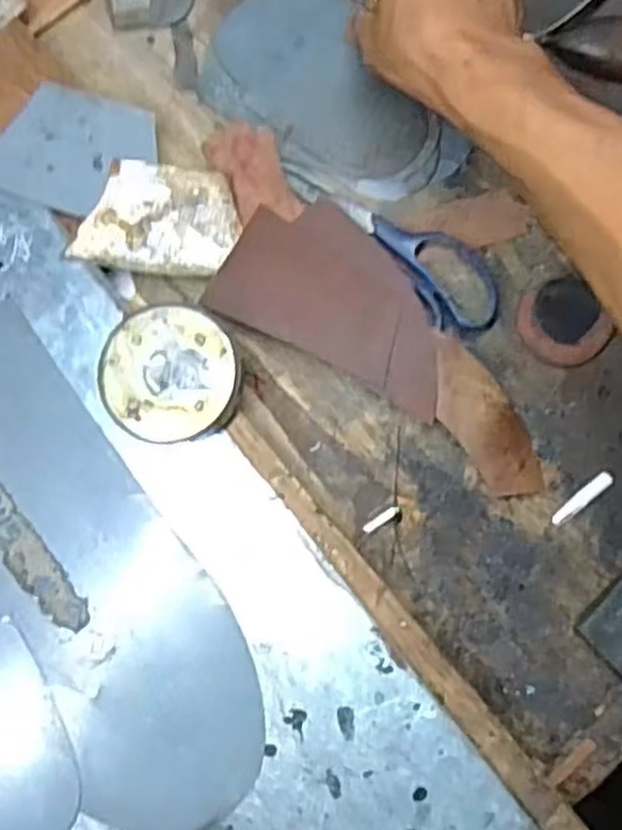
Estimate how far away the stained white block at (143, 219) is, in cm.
46.7
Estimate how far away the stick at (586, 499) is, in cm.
45.7
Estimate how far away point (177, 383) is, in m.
0.424
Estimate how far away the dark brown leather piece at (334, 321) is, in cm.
46.4
